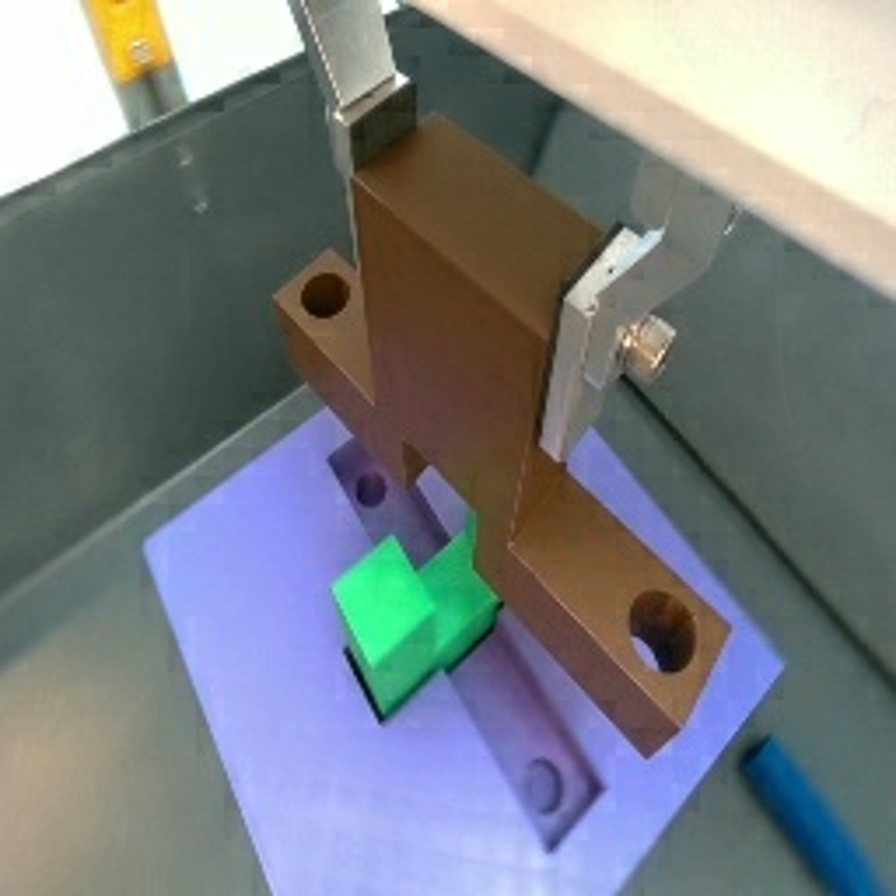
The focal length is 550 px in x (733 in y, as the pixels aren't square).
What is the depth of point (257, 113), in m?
0.299
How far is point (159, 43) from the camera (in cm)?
29.9
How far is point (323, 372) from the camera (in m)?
0.211
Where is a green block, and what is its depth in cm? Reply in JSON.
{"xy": [386, 610], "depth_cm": 21.1}
